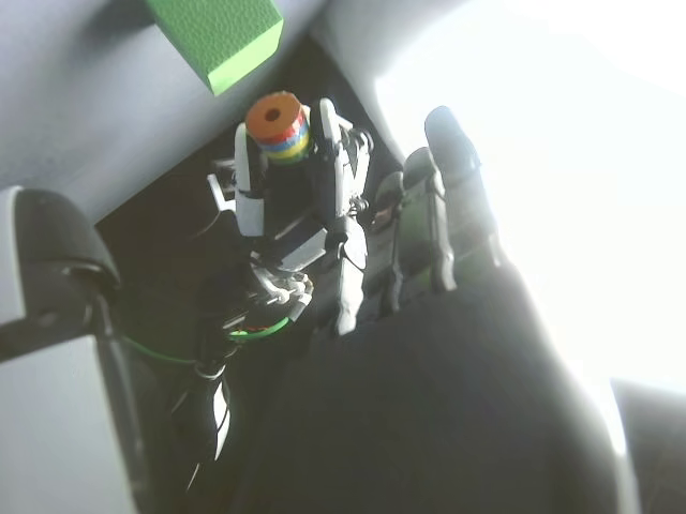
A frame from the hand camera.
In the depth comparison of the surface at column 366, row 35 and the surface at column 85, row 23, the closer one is the surface at column 85, row 23.
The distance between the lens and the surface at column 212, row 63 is 20.8 centimeters.
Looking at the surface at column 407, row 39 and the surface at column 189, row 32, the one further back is the surface at column 407, row 39.
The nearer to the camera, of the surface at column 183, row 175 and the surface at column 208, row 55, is the surface at column 208, row 55.
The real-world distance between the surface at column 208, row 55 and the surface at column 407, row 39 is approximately 35.1 centimeters.
